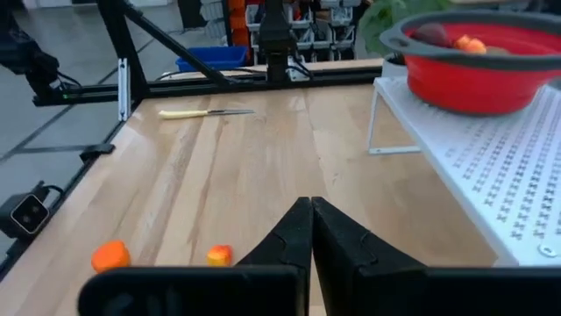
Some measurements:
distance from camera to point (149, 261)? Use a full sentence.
The estimated depth of point (149, 261) from the camera is 35 cm.
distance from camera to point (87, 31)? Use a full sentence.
The estimated depth of point (87, 31) from the camera is 438 cm.
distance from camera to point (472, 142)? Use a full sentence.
The estimated depth of point (472, 142) from the camera is 29 cm.
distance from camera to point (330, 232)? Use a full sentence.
The estimated depth of point (330, 232) from the camera is 8 cm.
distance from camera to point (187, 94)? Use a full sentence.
The estimated depth of point (187, 94) from the camera is 73 cm.
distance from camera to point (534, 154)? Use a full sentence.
The estimated depth of point (534, 154) from the camera is 27 cm.
